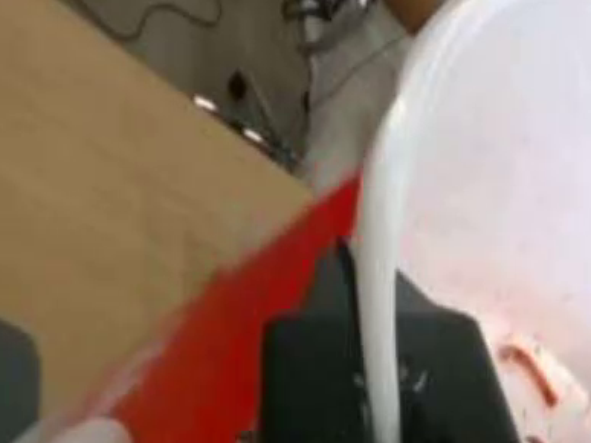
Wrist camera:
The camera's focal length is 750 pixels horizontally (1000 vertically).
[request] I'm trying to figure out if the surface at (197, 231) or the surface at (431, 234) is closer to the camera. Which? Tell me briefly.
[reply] the surface at (431, 234)
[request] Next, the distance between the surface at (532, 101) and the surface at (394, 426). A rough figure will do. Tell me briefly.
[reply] Straight line: 11 cm.
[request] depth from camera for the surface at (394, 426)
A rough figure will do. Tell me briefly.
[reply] Roughly 11 cm.
